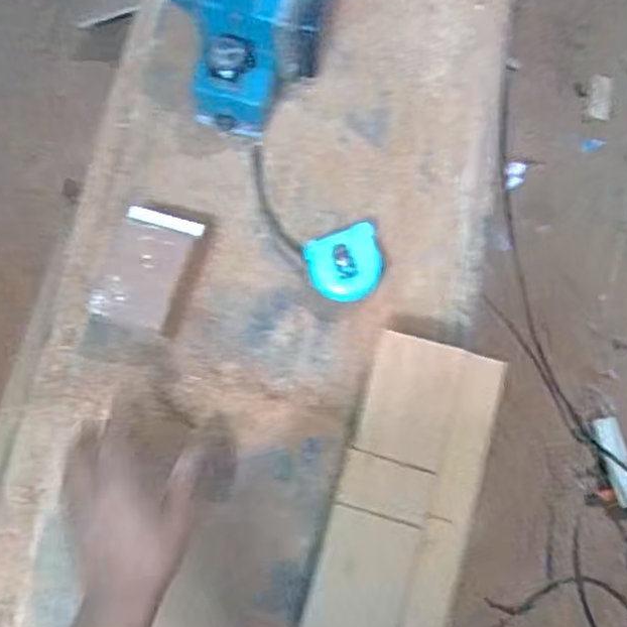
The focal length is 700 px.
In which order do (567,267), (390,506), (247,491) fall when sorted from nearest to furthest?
1. (390,506)
2. (247,491)
3. (567,267)

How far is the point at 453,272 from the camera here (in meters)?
0.668

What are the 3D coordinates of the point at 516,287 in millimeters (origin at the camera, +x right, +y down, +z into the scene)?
(359, -45, 1230)

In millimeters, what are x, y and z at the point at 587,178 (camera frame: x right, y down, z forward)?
(557, -274, 1414)

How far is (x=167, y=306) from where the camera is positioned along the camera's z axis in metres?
0.644

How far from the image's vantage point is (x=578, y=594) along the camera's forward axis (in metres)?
1.175

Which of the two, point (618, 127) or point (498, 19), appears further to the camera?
point (618, 127)

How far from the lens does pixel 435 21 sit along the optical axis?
2.352ft

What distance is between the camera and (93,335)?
0.682 meters

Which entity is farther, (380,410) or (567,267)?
(567,267)

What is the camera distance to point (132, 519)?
510 mm

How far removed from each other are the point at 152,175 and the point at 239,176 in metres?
0.089

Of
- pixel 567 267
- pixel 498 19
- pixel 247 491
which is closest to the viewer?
pixel 247 491

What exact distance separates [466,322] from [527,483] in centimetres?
66.0

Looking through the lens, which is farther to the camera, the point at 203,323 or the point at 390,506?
the point at 203,323

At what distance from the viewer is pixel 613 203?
1.390 meters

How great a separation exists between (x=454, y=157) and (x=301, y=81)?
17.0 centimetres

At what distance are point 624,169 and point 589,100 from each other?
16.0 cm

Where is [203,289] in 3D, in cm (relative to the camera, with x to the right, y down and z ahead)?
(-10.6, -2.3, 67.7)

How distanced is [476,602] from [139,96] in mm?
976

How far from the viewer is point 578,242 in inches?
53.01

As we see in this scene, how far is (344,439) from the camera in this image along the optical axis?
63.9 cm

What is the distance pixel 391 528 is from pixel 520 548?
733mm
